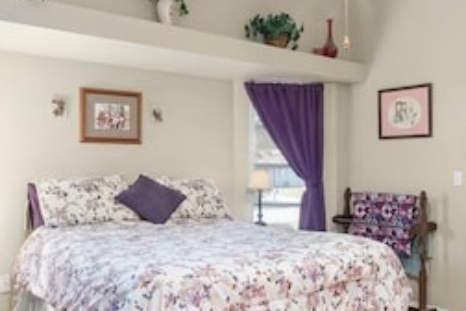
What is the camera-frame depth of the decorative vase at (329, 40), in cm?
496.5
